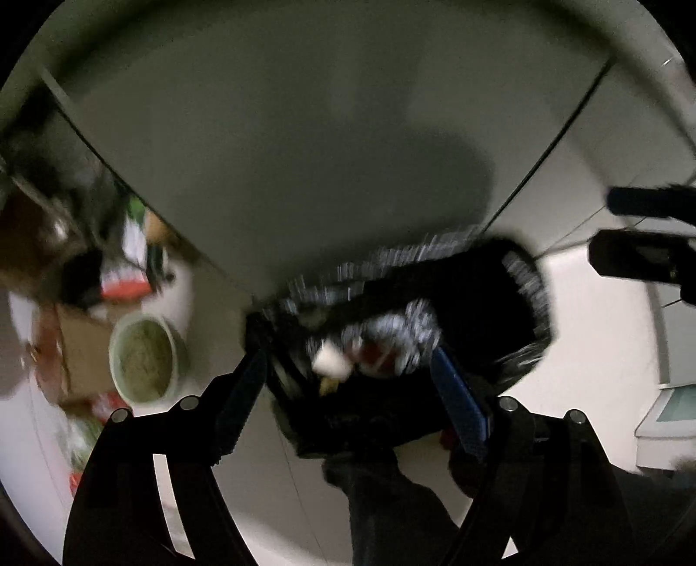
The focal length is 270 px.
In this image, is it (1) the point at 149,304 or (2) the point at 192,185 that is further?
(1) the point at 149,304

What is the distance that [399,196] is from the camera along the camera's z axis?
0.254 meters

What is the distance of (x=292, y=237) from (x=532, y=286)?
0.347 meters

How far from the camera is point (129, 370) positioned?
0.607 meters

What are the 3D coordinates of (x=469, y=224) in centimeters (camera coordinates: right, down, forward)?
(17.0, -8.5, 35.0)

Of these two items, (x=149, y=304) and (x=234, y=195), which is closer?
(x=234, y=195)

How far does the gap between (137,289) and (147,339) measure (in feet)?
0.524

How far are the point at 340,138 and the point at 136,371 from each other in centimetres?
88.6

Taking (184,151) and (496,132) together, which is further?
(496,132)

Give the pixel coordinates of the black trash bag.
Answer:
(479, 296)

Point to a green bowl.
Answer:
(146,359)

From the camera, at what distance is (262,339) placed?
318mm

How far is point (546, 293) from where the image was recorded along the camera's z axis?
332 mm

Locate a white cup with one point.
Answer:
(331, 364)

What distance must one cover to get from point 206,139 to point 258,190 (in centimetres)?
6.8

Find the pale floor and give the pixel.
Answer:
[579,348]

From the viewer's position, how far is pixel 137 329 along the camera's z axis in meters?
0.644

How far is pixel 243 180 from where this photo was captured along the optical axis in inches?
6.97

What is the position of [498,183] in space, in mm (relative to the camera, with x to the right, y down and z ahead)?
(170, -115, 258)

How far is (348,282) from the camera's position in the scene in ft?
1.074

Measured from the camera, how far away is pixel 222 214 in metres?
0.210
